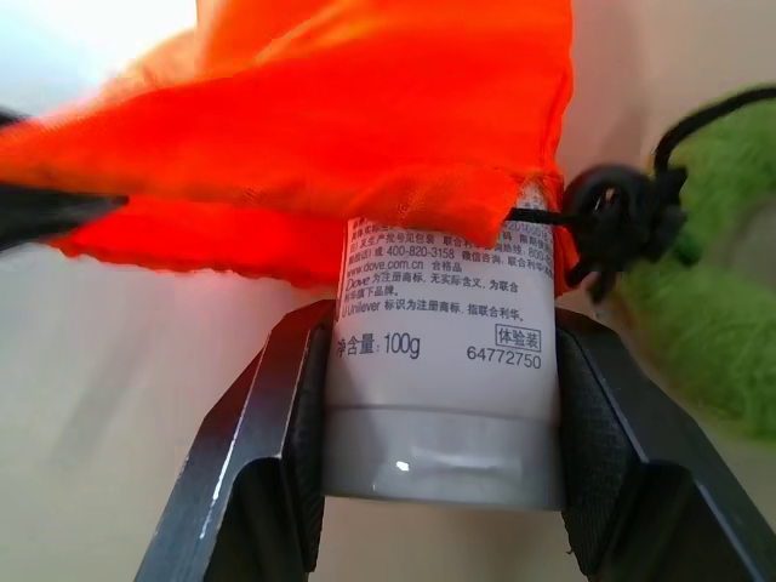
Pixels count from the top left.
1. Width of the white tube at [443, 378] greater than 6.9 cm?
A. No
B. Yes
A. No
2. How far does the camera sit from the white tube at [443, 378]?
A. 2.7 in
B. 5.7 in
A. 2.7 in
